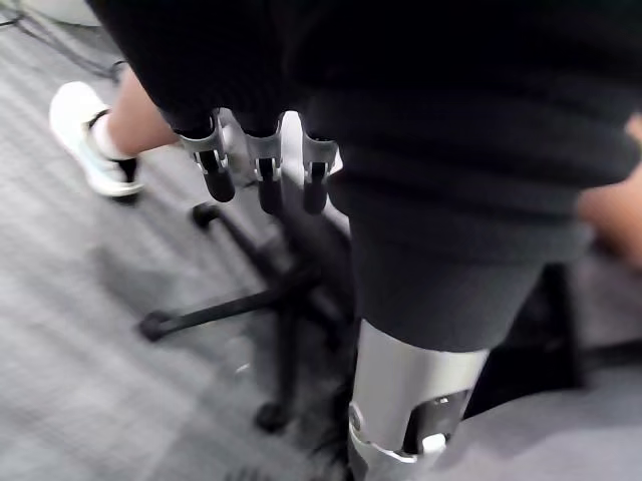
Give me the depth of the floor at (50,210). [cm] Roughly is fine. Tell me briefly.
Answer:
Looks like 56 cm.
